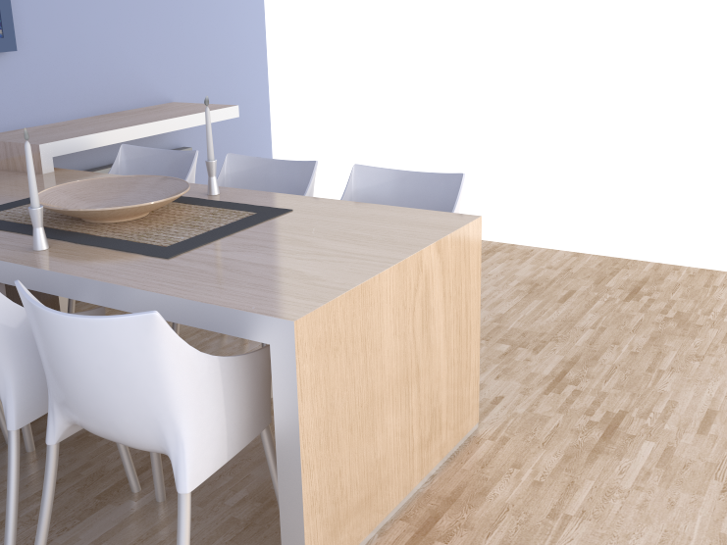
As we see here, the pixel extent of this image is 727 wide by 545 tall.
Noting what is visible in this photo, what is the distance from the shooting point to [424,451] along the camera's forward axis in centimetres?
255

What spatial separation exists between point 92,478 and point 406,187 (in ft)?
4.70

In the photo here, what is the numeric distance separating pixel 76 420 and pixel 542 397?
1699 millimetres

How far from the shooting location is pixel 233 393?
1971mm

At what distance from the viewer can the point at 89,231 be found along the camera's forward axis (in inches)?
103

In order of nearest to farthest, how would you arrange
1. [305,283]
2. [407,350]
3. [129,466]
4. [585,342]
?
[305,283] → [407,350] → [129,466] → [585,342]

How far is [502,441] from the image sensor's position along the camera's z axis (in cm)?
281

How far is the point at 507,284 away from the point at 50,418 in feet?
8.65

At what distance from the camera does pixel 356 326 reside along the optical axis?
2101 mm

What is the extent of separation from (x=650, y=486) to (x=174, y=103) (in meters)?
3.22

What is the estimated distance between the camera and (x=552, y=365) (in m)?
3.36

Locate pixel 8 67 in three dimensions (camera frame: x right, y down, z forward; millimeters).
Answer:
(-1592, -921, 3809)

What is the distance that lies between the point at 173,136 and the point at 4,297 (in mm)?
2832

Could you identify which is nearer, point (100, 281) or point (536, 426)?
point (100, 281)

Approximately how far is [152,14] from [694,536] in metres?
3.60

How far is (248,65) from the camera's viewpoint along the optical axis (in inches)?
207

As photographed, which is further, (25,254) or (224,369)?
(25,254)

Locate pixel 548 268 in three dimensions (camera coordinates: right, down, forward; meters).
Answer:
(0.95, -0.02, 4.49)

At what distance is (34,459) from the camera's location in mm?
2744

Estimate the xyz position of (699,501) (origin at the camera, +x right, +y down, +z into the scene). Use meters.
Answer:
(0.93, 0.63, 2.48)

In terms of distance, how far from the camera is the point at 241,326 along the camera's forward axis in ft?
6.39

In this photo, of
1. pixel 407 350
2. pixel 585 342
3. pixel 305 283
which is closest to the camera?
pixel 305 283

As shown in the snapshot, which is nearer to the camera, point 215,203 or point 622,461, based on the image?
point 622,461
